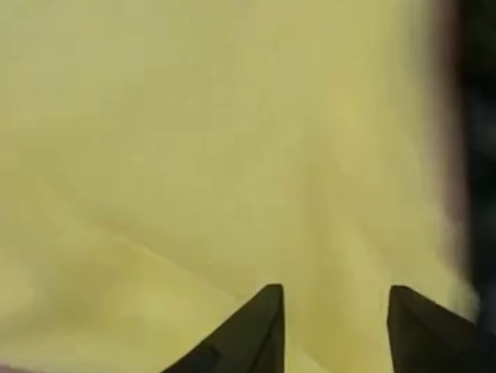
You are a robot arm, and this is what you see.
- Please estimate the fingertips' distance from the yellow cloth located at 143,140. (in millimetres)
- It's 167 millimetres.
